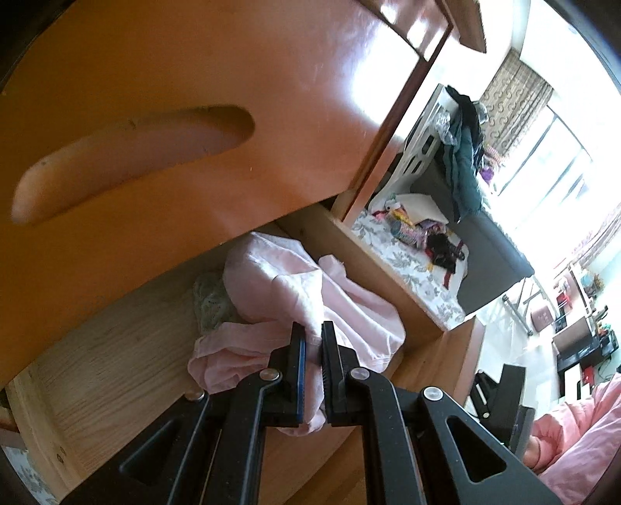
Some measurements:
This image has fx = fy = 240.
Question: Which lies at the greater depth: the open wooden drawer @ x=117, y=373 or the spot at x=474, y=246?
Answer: the spot at x=474, y=246

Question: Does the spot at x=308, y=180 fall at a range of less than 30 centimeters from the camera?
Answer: yes

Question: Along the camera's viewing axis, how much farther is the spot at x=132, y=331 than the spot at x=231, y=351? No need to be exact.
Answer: 2 centimeters

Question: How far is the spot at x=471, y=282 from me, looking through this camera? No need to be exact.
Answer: 94 centimeters

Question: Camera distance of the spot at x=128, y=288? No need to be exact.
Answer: 10 centimeters

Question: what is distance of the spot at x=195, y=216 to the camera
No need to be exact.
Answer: 11 centimeters

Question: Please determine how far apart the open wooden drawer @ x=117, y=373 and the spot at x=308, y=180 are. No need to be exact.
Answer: 23 centimeters

